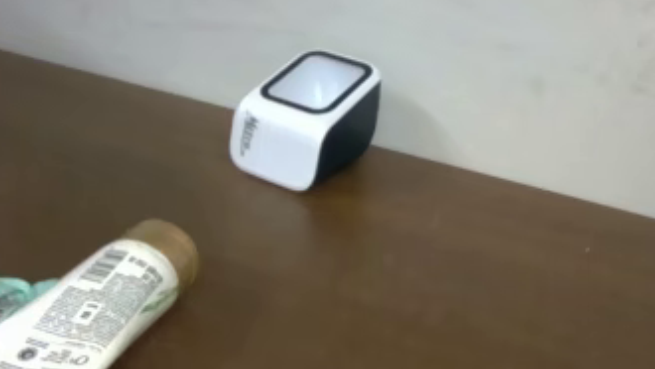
camera-to-surface at (68, 116) distance (centimeters) = 67
the surface at (139, 197) camera distance (centimeters) = 53
more remote of the surface at (52, 348) and the surface at (509, 233) = surface at (509, 233)
estimated depth of the surface at (515, 292) (centimeters) = 45
distance from the surface at (358, 205) to the surface at (139, 197) (centimeters) = 17
distance from camera to the surface at (310, 155) (centimeters) = 54
